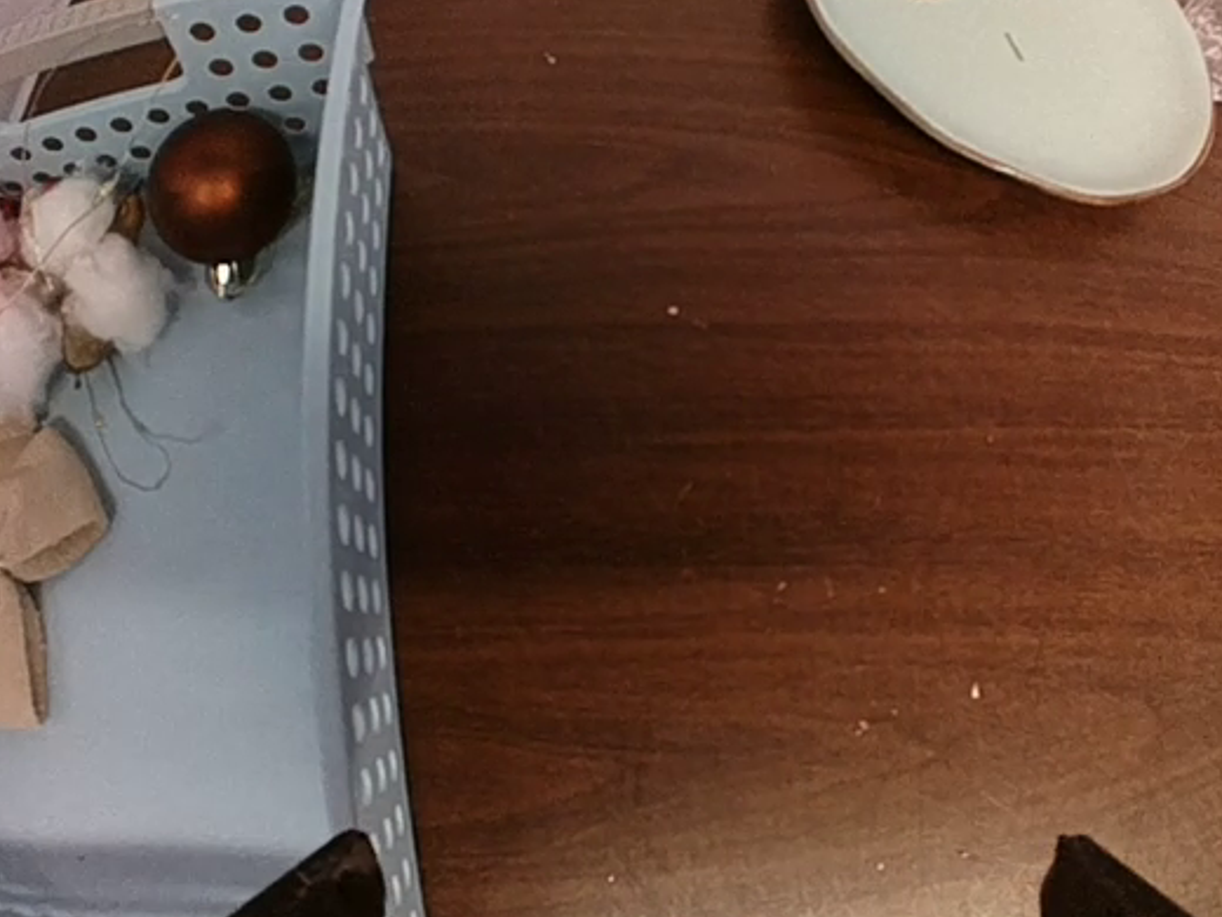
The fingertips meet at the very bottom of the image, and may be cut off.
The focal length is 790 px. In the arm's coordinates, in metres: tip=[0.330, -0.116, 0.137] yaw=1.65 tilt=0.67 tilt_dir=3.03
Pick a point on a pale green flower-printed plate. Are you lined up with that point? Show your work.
Pale green flower-printed plate: at (1002, 17)
Going straight down, the gripper lands at: (650, 770)
Gap right in the picture ≈ 0.138 m
Gap up in the picture ≈ 0.288 m
Picture right, in the arm's axes = (cos(yaw), sin(yaw)) = (cos(1.65), sin(1.65)) = (-0.079, 0.997)
Picture up, in the arm's axes = (-sin(yaw), cos(yaw)) = (-0.997, -0.079)
Move = gap right × picture right + gap up × picture up = 0.138 × (-0.079, 0.997) + 0.288 × (-0.997, -0.079) = (-0.298, 0.115) m
Goal = tip + move = (0.330, -0.116) + (-0.298, 0.115) = (0.032, -0.001) m
Length of the move = √((-0.298)² + 0.115²) = 0.319 m
Lined up (within 0.02 m)? 0.319 ≥ 0.02, so no
